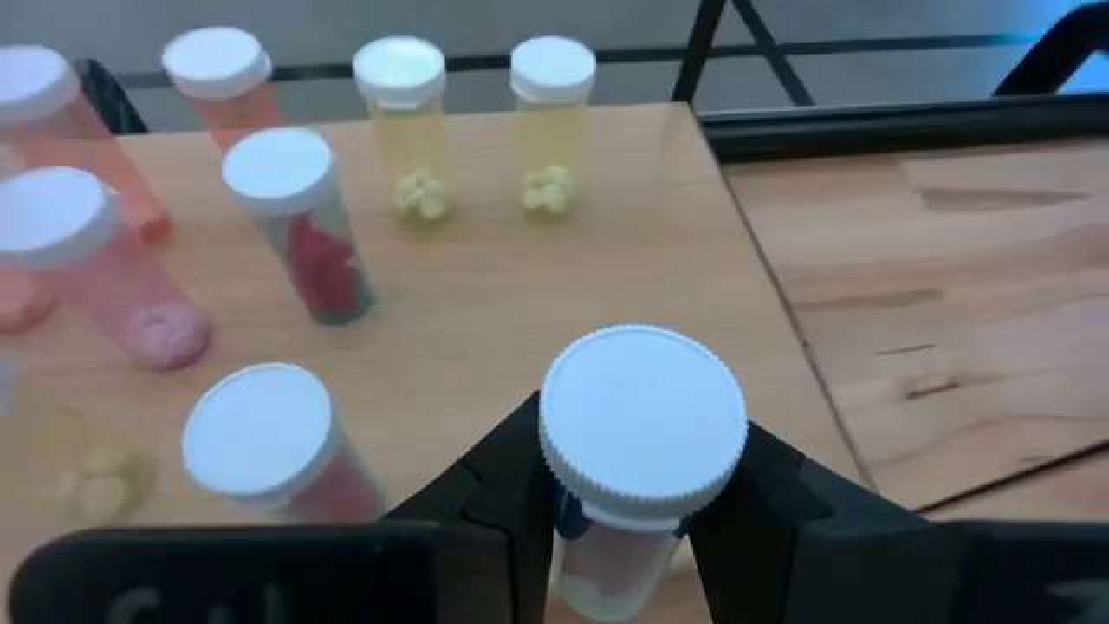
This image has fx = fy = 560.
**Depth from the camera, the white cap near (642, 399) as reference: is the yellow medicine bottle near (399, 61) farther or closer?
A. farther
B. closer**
A. farther

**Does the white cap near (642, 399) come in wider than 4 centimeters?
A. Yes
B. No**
B. No

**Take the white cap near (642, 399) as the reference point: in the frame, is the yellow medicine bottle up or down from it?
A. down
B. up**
B. up

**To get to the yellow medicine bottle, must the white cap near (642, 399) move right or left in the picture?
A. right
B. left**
B. left

